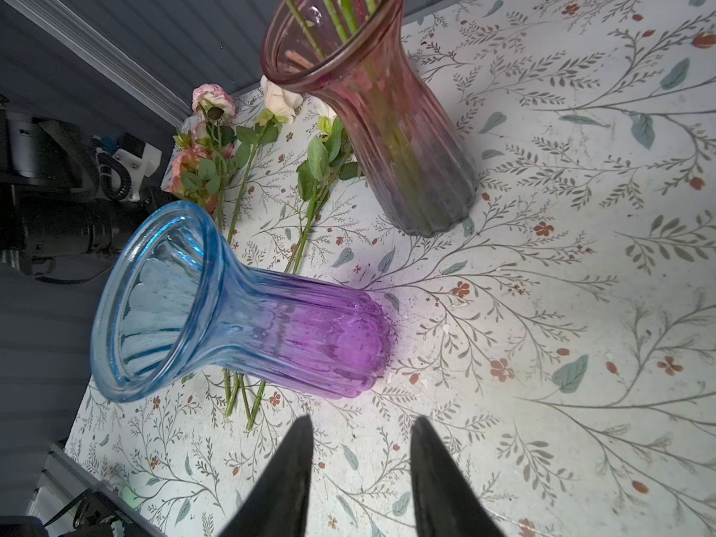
1. Teleop check: in the wrist view, should I jog up or down to line up with the pink-brown vase at x=394, y=139, and how far?
(A) up: 2.5 inches (B) down: 2.5 inches
A
2. if the hand moves 3 inches straight ahead, does it still fall short of the pink-brown vase at x=394, y=139
(A) Yes (B) No
A
3. Can you tell me the distance from the gripper's fingers to the empty blue-and-purple vase at x=250, y=316?
(A) 4.7 inches (B) 2.3 inches
A
4. Work out how far left or right the pink-brown vase at x=394, y=139 is from the claw.
(A) right: 1.1 inches (B) left: 1.1 inches
A
